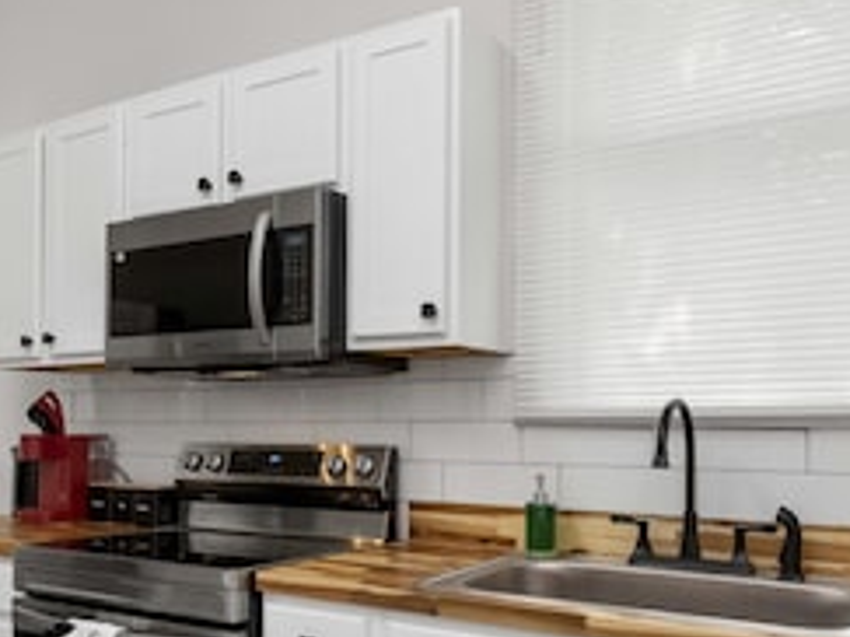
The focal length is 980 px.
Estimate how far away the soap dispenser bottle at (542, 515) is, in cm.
241.4
